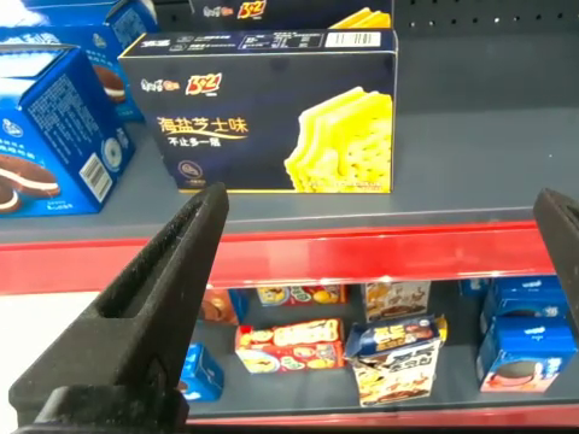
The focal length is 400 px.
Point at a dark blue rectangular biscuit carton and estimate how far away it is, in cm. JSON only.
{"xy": [527, 350], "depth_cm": 49.7}
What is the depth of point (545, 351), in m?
0.496
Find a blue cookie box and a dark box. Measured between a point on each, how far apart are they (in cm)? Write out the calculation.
Blue cookie box: pixel (40, 116), depth: about 23.2 cm
Dark box: pixel (268, 103), depth: about 23.6 cm
Difference across the image: about 13.6 cm
Depth difference = 23.6 - 23.2 = 0.4 cm
Straight-line distance = sqrt(difference across the image^2 + depth difference^2) = sqrt(13.6^2 + 0.4^2) = 13.6 cm
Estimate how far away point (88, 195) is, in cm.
27.0
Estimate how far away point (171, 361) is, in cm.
8.6
